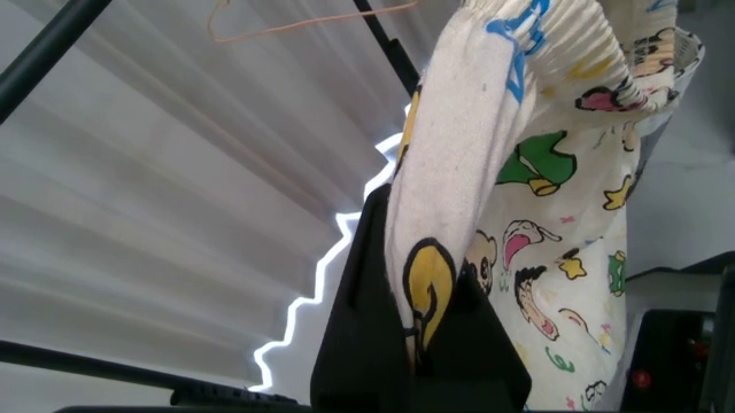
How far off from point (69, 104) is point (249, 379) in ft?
3.35

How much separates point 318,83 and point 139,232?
690 millimetres

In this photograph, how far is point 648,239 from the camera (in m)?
0.98

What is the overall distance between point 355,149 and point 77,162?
33.89 inches

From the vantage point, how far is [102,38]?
796mm

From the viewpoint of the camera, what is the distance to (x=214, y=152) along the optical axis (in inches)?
41.34

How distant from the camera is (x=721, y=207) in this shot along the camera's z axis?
3.091ft

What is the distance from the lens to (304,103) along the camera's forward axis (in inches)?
47.50

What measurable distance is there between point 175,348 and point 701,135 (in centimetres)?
164.8

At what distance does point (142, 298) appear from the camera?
1.00 m

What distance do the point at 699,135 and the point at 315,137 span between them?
114.6 centimetres

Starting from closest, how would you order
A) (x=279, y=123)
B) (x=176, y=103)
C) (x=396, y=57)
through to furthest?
(x=396, y=57) → (x=176, y=103) → (x=279, y=123)

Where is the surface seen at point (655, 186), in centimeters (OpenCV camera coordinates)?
(82.1, -6.2, 103.6)

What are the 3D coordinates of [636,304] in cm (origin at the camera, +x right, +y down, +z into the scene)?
(55.3, 19.5, 74.5)

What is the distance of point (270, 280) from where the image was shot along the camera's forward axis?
1.32 metres

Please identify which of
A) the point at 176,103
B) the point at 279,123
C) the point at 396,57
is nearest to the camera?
the point at 396,57

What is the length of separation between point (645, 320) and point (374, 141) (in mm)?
1038

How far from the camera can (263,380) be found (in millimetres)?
1336

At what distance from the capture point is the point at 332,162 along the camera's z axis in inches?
53.89

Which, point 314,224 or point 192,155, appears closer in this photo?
point 192,155

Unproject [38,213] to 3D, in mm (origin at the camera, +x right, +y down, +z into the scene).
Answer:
(-694, 12, 790)

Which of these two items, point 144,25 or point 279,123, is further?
point 279,123

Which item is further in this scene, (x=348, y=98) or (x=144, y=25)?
(x=348, y=98)
